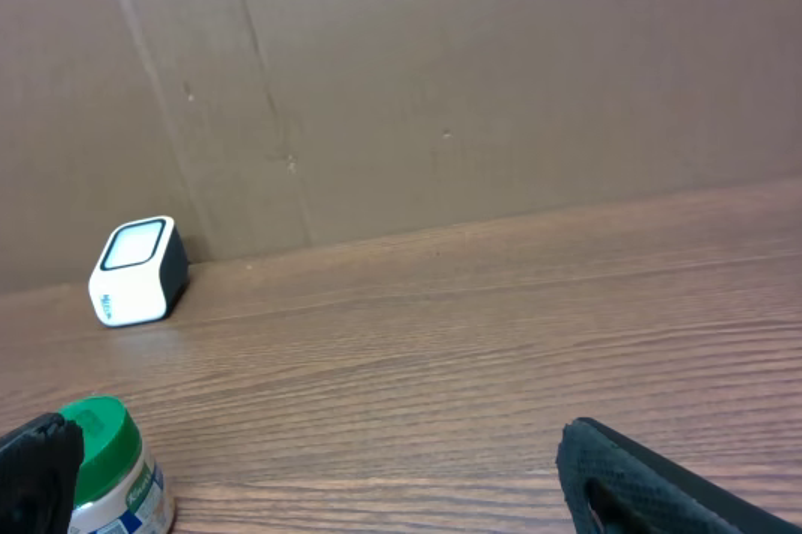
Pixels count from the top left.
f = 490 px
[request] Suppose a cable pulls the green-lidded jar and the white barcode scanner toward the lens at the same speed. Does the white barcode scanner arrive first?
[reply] No
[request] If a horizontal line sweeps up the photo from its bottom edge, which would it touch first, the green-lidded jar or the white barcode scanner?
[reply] The green-lidded jar
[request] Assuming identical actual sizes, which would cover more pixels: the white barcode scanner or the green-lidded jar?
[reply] The green-lidded jar
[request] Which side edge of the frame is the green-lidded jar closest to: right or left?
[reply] Left
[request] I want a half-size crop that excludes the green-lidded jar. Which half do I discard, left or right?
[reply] Left
